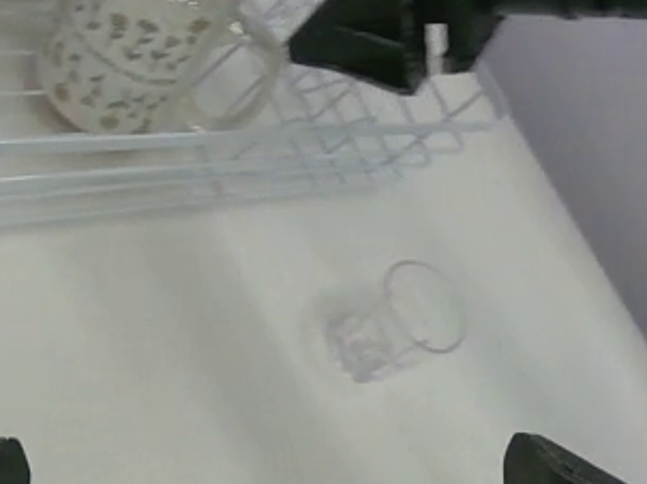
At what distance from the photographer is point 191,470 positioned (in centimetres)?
45.3

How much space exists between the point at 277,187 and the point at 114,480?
0.26 m

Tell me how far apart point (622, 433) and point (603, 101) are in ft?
1.06

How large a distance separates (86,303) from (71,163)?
0.317 ft

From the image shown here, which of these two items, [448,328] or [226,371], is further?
[448,328]

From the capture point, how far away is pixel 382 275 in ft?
2.04

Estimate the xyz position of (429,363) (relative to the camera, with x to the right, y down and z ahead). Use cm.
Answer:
(7.6, 8.8, 60.5)

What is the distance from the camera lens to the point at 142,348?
47.6 centimetres

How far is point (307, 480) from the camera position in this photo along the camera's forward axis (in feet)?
1.62

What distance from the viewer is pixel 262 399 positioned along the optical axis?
1.656 ft

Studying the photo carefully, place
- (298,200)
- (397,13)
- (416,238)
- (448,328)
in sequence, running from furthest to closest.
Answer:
(416,238) → (298,200) → (448,328) → (397,13)

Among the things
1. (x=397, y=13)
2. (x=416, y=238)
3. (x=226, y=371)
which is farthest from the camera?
(x=416, y=238)

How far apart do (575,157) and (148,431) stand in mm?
568

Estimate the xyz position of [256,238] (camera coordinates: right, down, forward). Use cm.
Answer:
(-4.6, -0.1, 57.1)

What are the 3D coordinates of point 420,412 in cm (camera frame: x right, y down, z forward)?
(6.7, 11.8, 57.4)

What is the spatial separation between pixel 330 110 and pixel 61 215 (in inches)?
10.56

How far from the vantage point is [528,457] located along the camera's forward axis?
0.14 meters

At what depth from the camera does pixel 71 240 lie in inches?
19.18

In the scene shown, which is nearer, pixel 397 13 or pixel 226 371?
pixel 397 13

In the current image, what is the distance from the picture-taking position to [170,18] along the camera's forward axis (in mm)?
437

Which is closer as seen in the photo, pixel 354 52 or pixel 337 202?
pixel 354 52

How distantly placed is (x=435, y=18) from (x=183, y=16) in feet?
0.42

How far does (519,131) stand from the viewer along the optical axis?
33.00 inches
